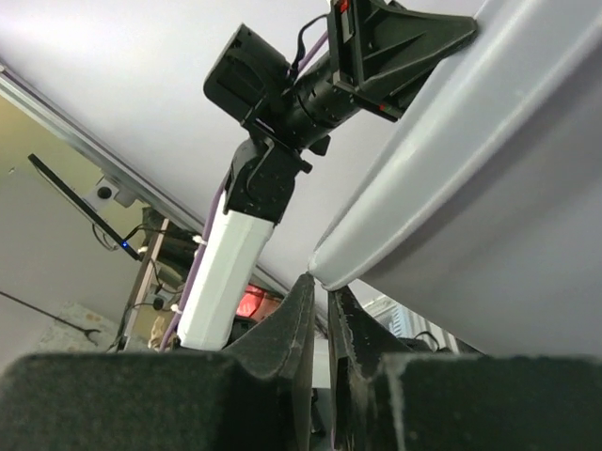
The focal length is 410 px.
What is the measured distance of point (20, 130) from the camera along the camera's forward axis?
2206mm

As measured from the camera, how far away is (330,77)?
0.325 meters

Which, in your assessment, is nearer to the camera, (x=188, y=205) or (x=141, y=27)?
(x=141, y=27)

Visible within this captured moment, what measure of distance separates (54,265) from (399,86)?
2.323m

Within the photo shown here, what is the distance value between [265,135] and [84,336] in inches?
82.45

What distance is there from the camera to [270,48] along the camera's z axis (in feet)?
1.197

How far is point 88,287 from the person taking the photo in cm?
221.9

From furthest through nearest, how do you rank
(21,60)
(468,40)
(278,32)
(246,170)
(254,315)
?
(254,315)
(21,60)
(278,32)
(246,170)
(468,40)

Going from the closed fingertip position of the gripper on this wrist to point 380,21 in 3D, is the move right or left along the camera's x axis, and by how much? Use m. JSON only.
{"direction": "right", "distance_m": 0.052}

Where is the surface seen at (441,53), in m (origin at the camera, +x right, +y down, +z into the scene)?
(0.092, -0.112, 0.259)

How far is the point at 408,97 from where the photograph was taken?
298mm

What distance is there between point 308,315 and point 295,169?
309 millimetres

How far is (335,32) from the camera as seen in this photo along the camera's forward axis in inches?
12.47

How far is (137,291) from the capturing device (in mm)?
849

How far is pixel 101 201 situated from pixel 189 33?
1.125 ft

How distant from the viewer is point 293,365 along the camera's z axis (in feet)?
0.206

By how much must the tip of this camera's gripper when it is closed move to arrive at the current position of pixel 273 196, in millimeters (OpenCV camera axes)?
(-35, -49, 264)

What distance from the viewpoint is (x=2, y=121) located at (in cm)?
218.9

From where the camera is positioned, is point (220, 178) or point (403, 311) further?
point (403, 311)

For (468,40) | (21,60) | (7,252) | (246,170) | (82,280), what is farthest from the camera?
(82,280)

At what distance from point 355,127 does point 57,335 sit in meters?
1.960

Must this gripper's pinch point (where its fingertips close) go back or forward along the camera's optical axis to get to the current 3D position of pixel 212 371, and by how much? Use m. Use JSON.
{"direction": "back", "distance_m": 0.115}

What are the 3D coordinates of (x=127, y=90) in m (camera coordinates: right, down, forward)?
(-0.282, -0.220, 0.680)

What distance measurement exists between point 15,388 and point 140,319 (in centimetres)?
86.3

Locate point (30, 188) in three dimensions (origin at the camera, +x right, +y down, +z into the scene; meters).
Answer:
(-1.468, -0.201, 2.286)

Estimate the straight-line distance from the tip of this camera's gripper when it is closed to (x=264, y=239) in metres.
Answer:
0.291
